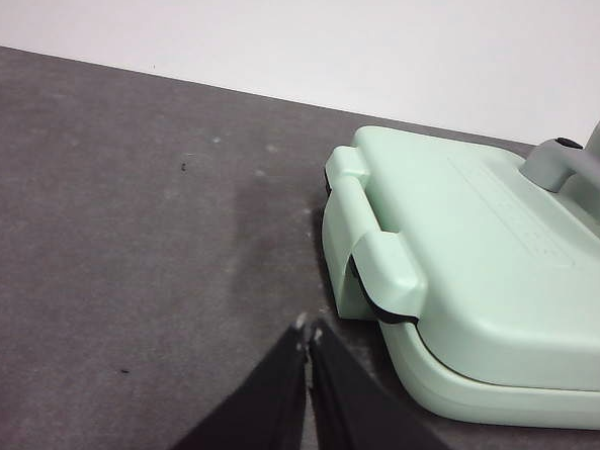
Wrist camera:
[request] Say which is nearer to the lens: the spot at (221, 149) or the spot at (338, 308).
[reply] The spot at (338, 308).
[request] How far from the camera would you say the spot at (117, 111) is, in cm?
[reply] Approx. 52.3cm.
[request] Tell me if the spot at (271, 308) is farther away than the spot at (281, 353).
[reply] Yes.
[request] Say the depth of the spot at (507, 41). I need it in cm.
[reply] Approx. 69.3cm.
